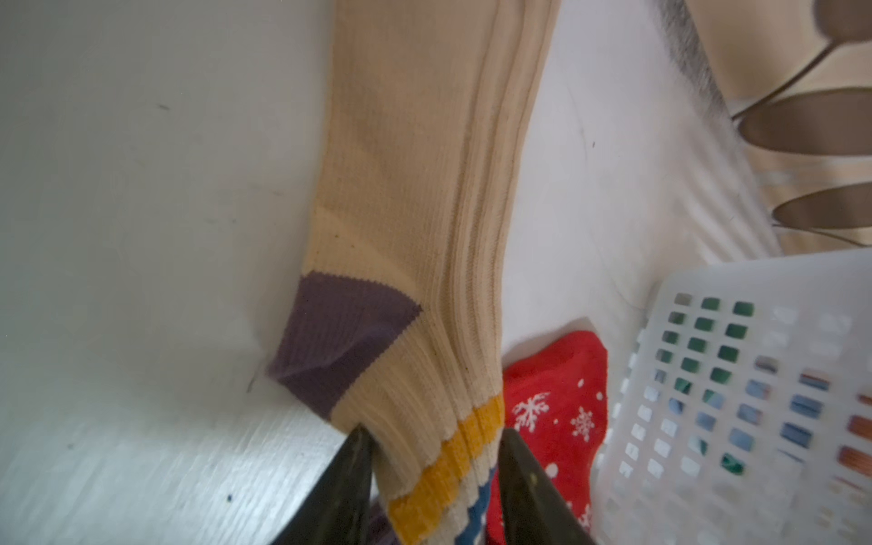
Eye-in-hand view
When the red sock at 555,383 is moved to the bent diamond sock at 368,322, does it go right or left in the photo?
left
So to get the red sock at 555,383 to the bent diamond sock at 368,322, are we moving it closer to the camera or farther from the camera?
closer
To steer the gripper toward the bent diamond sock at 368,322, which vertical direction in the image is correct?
up
